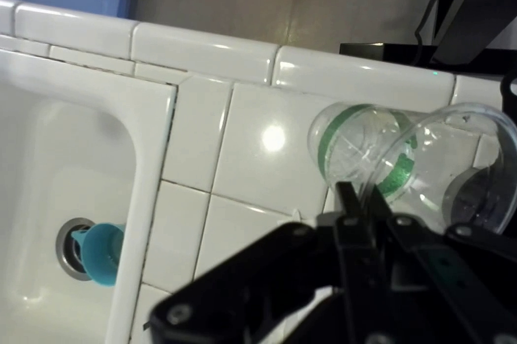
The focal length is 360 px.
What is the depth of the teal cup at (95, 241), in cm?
53.7
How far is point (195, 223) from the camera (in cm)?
36.4
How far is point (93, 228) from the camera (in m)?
0.553
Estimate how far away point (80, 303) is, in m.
0.645
